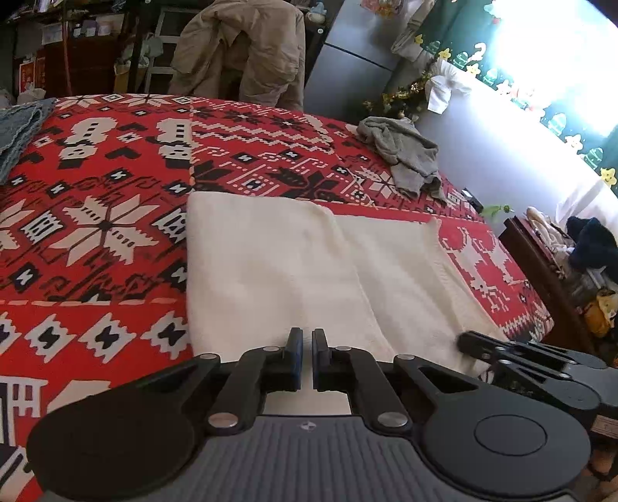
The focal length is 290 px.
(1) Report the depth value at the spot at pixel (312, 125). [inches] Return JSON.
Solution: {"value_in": 19.5}
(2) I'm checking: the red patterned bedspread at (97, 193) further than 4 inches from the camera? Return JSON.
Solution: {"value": true}
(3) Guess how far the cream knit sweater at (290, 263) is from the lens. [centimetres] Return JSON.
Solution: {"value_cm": 20.4}
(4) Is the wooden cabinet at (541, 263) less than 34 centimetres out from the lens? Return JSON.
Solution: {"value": false}
